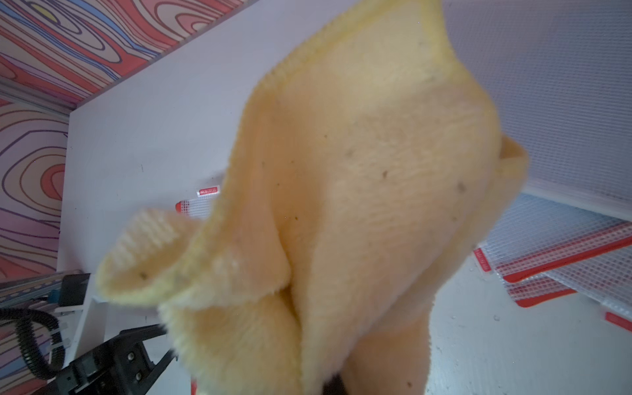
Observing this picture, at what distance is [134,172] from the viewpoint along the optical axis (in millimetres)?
444

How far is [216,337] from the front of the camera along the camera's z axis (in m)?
0.065

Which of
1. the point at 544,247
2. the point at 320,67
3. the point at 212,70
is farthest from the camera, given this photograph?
the point at 212,70

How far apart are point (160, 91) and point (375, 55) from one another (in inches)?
20.85

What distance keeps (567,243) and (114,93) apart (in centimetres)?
79.8

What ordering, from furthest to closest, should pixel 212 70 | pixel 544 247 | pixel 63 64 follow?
pixel 63 64, pixel 212 70, pixel 544 247

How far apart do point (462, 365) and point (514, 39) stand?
1.036 ft

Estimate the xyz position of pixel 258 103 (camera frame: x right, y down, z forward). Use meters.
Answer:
(-0.016, -0.029, 0.074)

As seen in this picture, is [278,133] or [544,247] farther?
[544,247]

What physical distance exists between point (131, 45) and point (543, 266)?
720 millimetres

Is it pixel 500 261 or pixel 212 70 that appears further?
pixel 212 70

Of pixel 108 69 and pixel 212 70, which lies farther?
pixel 108 69

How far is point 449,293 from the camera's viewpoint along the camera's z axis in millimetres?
225

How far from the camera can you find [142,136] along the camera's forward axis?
17.83 inches

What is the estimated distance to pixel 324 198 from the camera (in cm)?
6.9

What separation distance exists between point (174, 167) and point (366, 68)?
16.76 inches

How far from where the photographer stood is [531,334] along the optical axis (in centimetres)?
19.8

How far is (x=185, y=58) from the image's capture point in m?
0.433

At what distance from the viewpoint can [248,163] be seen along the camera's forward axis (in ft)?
0.227

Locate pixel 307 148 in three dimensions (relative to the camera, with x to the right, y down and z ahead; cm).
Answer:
(0.0, -1.5, 7.2)

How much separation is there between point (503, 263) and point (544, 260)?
0.094 feet

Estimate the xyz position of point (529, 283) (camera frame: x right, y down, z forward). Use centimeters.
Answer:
(20.1, 7.3, 19.9)

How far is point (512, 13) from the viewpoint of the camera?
23.9 centimetres
